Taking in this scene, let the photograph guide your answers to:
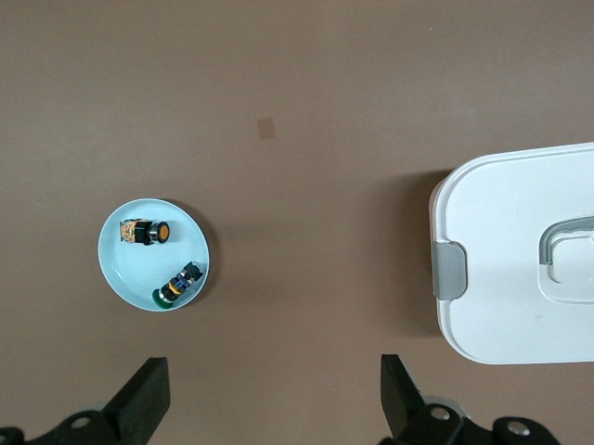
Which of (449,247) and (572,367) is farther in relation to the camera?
(572,367)

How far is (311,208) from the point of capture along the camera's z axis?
0.547m

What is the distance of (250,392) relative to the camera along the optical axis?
610 mm

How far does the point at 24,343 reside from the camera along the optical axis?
2.101ft

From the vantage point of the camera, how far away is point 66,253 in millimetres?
604

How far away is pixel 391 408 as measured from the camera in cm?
13.1

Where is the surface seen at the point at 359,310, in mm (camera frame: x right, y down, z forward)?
(94, 131, 566)

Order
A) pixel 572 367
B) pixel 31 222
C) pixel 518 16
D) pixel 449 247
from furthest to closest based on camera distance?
pixel 31 222 > pixel 572 367 > pixel 518 16 > pixel 449 247

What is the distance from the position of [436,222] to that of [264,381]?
39.8 cm

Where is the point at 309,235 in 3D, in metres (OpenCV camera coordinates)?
(0.015, 0.013, 0.555)

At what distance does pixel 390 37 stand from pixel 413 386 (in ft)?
1.639

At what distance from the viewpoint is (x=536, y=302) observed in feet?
1.274

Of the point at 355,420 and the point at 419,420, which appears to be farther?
the point at 355,420

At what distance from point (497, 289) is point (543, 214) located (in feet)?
0.303

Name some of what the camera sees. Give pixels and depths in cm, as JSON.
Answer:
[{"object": "white lidded box", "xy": [520, 250], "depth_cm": 38.2}, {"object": "green-capped switch", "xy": [178, 286], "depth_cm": 55.1}, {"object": "light-blue dish", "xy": [116, 269], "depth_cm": 59.1}, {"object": "orange switch", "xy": [147, 232], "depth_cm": 54.8}]

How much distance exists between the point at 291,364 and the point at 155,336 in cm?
23.8

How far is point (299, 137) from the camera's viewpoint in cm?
53.2

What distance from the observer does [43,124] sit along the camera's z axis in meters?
0.571
